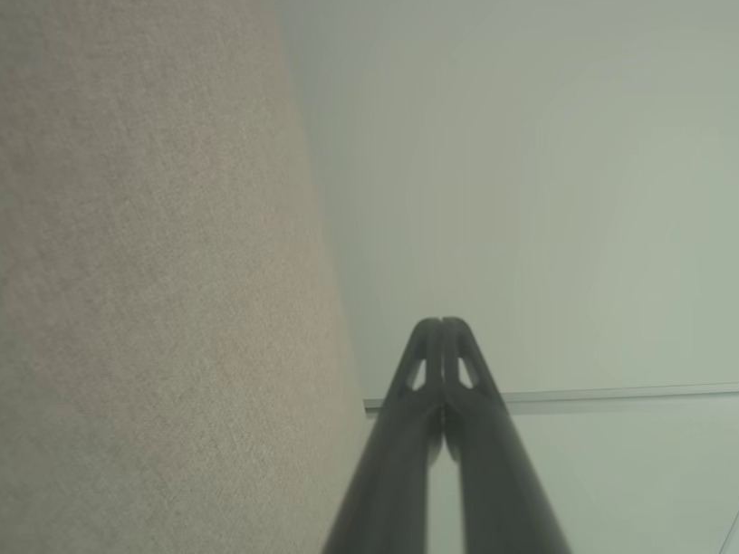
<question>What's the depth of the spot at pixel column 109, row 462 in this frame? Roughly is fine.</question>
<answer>186 mm.</answer>
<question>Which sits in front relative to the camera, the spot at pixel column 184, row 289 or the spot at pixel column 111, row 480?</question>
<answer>The spot at pixel column 111, row 480.</answer>
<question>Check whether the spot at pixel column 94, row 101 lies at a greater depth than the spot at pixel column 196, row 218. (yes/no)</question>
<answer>No.</answer>
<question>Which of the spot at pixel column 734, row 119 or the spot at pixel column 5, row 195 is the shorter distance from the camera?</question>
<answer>The spot at pixel column 5, row 195.</answer>
